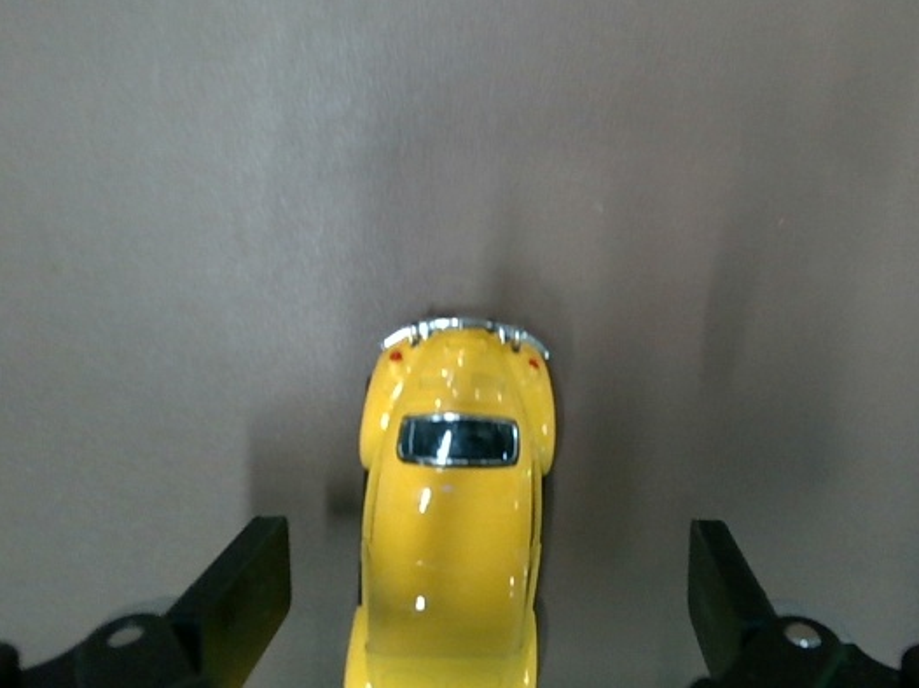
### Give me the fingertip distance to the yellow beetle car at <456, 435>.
3.8 cm.

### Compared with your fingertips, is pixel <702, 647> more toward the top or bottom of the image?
Bottom.

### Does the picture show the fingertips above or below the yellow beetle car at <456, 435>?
Below.

